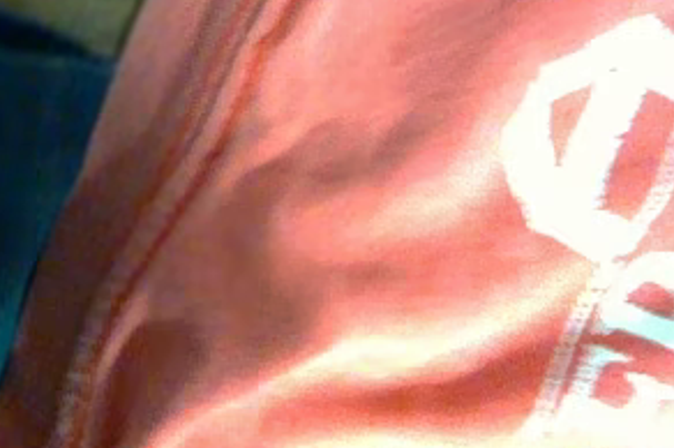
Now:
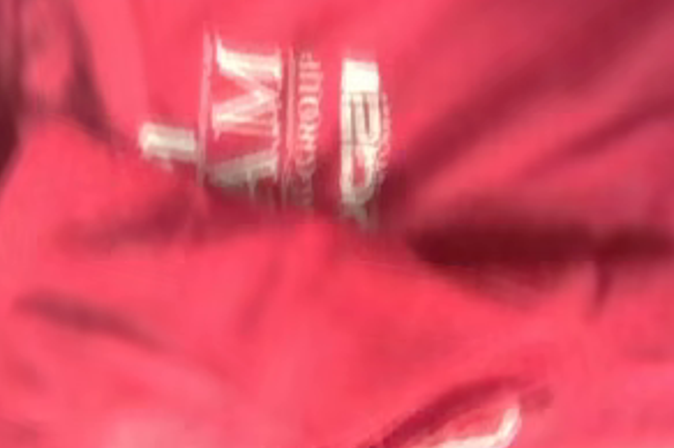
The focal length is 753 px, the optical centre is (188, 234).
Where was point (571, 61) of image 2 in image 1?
out of view
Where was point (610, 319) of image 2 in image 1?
out of view
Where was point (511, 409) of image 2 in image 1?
out of view
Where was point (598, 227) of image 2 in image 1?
out of view
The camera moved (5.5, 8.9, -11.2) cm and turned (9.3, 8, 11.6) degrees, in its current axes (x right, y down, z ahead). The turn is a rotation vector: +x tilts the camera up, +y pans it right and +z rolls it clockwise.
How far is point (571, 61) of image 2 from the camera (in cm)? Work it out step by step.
Same point in image 1: out of view, so can't triangulate
Depth by eye ≈ 27.7 cm
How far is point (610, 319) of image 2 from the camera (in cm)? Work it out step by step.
Same point in image 1: out of view, so can't triangulate
Depth by eye ≈ 27.5 cm
